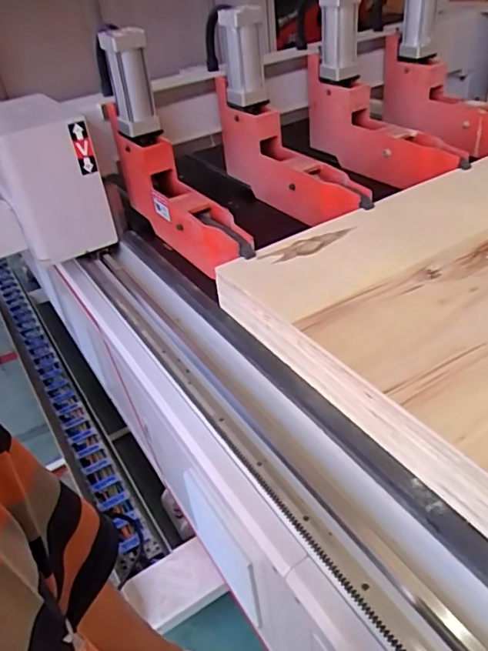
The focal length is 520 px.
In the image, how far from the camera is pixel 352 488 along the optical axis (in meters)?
0.818

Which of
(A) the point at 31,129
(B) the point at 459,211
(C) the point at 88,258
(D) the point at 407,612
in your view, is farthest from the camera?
(C) the point at 88,258

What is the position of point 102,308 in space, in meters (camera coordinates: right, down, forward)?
(-0.387, -0.047, 1.427)

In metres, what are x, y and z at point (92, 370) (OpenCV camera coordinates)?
(-0.581, 0.173, 2.005)

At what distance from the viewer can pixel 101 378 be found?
6.300ft

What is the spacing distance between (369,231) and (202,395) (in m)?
0.548

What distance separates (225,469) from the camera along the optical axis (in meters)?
0.977

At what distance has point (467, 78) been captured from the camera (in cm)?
234.2

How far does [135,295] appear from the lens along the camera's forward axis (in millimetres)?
1344

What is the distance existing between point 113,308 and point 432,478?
3.025ft

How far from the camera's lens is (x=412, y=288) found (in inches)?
38.77

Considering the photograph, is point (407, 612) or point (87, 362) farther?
point (87, 362)

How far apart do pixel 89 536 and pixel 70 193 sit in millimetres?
1214

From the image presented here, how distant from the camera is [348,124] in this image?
1.692m

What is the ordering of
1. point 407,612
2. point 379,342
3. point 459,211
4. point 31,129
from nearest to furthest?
point 407,612
point 379,342
point 459,211
point 31,129

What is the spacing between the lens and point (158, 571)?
1.384m

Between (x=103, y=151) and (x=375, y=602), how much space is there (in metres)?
1.330

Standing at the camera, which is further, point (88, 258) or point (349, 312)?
point (88, 258)

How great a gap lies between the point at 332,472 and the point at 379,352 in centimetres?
20.9

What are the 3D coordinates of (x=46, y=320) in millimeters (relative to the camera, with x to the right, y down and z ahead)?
(-895, -23, 2363)

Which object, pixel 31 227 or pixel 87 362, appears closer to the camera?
pixel 31 227

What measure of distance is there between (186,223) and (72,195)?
38.7cm

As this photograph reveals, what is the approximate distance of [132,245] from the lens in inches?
59.41
